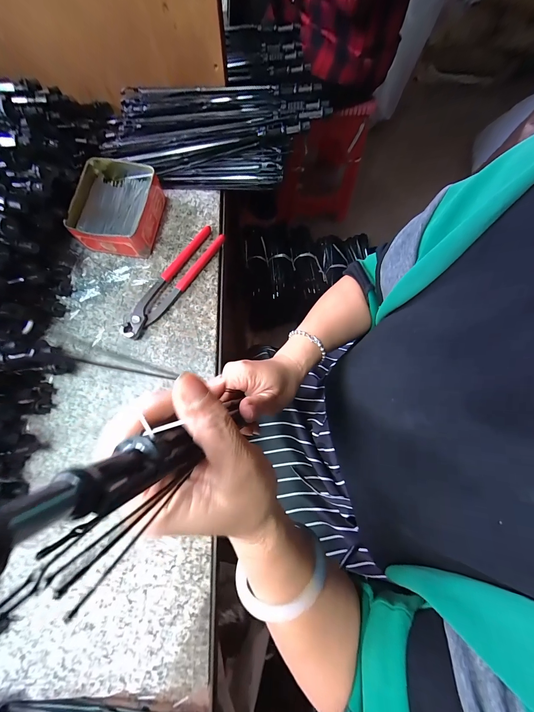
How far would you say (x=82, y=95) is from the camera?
0.454 m

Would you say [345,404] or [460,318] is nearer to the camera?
[460,318]

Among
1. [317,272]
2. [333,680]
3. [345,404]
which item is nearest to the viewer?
[333,680]

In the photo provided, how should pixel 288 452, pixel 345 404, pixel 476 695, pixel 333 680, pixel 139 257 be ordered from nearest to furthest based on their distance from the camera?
pixel 476 695 < pixel 333 680 < pixel 345 404 < pixel 139 257 < pixel 288 452

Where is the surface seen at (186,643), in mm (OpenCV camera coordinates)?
(-86, 307, 284)

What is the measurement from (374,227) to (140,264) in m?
1.490

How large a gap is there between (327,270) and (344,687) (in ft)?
3.693

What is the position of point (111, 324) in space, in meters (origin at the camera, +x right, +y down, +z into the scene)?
(-0.215, -0.043, 0.367)

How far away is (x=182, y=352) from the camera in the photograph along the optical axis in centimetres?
35.9

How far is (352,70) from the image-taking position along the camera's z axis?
28.62 inches

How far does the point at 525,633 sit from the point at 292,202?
138.4 cm

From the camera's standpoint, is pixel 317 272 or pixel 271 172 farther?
pixel 317 272

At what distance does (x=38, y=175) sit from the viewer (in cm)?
29.9

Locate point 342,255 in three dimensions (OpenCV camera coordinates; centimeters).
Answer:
(31.5, -42.0, 111.2)

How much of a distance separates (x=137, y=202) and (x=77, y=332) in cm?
20.5

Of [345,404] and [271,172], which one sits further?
[271,172]

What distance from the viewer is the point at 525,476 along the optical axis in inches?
6.23

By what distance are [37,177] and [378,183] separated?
4.978ft

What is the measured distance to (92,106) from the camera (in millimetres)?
449

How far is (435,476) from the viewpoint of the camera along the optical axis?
0.200 metres

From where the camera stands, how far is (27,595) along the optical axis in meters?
0.289

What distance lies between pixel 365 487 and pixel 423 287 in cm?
22.2

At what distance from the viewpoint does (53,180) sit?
315mm
